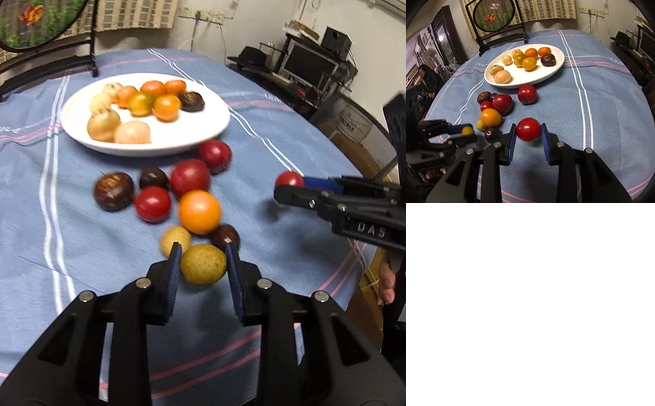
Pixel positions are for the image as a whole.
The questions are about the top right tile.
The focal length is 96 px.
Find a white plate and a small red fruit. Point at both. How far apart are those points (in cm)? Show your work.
White plate: pixel (546, 75), depth ≈ 19.4 cm
Small red fruit: pixel (528, 129), depth ≈ 10.6 cm
Gap in the image plane ≈ 9.5 cm
Depth gap = 19.4 − 10.6 = 8.8 cm
Straight-line distance = √(gap in the image plane² + depth gap²) = √(9.5² + 8.8²) = 12.9 cm
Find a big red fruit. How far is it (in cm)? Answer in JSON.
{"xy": [502, 104], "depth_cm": 17.5}
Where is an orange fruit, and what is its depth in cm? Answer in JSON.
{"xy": [490, 117], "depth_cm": 15.4}
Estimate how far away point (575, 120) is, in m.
0.149
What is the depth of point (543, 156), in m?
0.127
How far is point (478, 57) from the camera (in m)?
0.543
